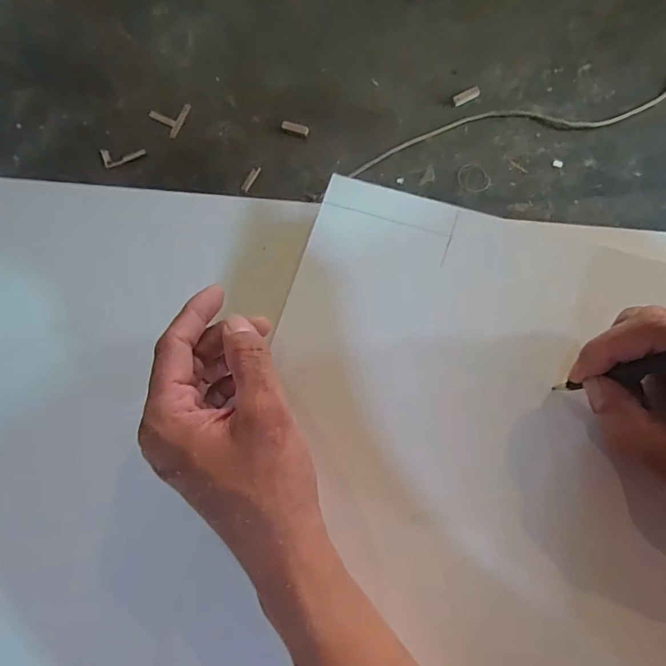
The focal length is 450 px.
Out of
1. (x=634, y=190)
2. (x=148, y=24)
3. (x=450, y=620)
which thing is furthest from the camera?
(x=148, y=24)

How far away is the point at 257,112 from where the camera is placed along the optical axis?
48.84 inches

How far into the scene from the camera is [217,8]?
1208 millimetres

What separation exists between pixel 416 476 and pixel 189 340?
14.8 centimetres

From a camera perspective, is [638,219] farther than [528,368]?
Yes

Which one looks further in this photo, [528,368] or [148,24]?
[148,24]

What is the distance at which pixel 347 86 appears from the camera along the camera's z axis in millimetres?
1229

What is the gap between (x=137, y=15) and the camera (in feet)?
3.986

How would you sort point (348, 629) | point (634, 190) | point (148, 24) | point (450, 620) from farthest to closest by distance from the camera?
point (148, 24) > point (634, 190) > point (450, 620) > point (348, 629)

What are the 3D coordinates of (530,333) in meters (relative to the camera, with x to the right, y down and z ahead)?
(0.113, 0.000, 0.259)

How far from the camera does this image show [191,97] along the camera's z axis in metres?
1.246

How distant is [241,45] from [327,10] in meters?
0.291

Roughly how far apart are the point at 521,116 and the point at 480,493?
1178mm

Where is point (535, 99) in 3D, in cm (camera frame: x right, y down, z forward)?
(52.3, -60.4, 116.9)

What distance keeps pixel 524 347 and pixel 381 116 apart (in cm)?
111.3

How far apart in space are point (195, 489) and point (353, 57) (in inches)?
52.60

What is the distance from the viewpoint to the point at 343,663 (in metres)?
0.194

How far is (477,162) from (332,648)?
3.805ft

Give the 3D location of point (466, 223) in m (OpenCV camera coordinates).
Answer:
(0.082, -0.067, 0.276)

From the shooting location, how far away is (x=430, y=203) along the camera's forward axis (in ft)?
0.920

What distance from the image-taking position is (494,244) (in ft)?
0.887

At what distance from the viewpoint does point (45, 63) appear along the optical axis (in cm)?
117.2

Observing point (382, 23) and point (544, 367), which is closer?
point (544, 367)
